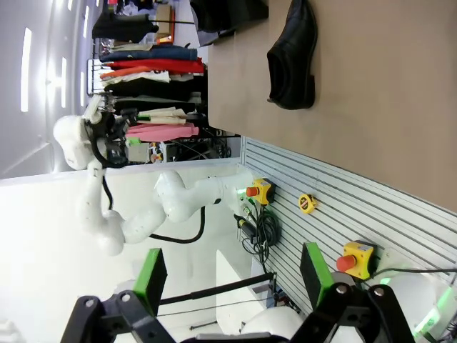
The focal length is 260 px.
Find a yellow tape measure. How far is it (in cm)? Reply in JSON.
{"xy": [307, 203], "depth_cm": 78.6}
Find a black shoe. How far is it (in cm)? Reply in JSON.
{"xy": [292, 57], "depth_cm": 47.8}
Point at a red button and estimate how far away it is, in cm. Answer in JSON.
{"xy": [358, 257], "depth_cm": 55.2}
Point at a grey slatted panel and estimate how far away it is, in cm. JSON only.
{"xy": [399, 229], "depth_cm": 49.7}
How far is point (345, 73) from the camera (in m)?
0.444
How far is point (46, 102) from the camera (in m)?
3.906
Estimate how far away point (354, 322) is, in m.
0.092
